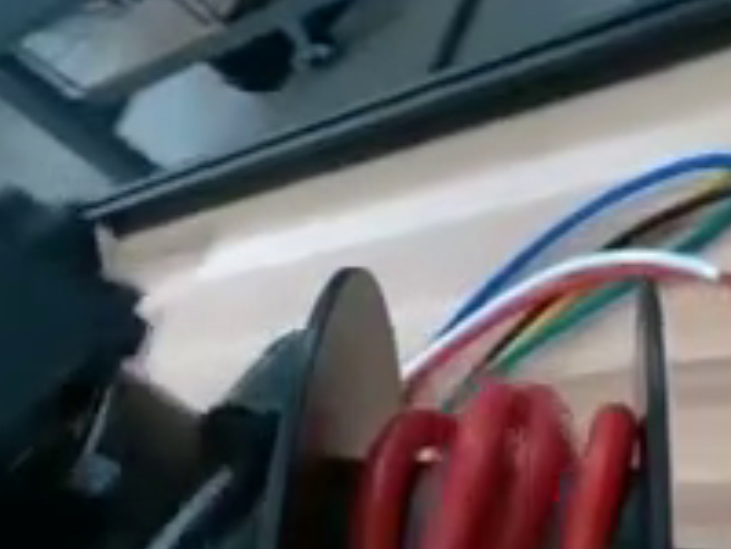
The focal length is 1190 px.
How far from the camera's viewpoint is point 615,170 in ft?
1.476

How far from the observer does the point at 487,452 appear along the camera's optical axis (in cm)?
11.6

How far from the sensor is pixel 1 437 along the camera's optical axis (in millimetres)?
168

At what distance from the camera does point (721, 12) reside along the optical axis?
43.8 centimetres

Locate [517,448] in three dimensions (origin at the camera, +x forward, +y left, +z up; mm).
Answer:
(119, -15, -18)

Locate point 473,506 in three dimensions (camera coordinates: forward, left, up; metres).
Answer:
(0.113, -0.011, -0.022)

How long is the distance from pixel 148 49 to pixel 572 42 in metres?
1.716

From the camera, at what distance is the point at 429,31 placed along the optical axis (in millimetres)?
2498

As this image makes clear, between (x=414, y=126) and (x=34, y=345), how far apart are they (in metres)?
0.399

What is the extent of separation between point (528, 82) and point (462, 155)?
4.5 centimetres

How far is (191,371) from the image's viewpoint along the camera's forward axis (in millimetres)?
586

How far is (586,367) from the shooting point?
39.6cm

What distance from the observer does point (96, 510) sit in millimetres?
203

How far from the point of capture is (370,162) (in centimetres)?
58.8

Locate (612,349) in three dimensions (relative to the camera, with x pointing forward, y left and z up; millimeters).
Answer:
(393, -83, -25)
